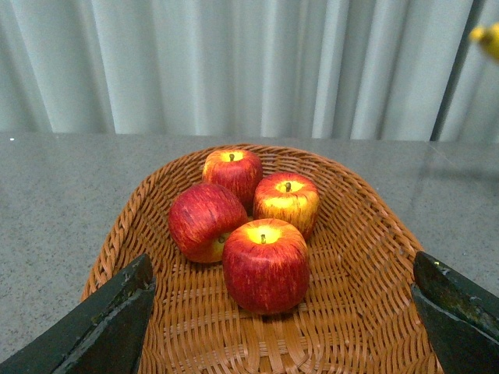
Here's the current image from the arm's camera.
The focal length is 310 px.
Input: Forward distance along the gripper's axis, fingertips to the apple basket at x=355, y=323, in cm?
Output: about 7.9 cm
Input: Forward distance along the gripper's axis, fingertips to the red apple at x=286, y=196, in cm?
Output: about 17.0 cm
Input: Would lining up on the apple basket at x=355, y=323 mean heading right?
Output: yes
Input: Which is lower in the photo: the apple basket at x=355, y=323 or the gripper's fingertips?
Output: the apple basket at x=355, y=323
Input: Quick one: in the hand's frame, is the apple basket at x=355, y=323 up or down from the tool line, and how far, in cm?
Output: down by 14.0 cm
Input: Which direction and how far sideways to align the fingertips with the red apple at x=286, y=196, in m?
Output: right by 0.026 m
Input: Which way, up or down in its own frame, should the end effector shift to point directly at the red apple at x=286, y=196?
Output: down
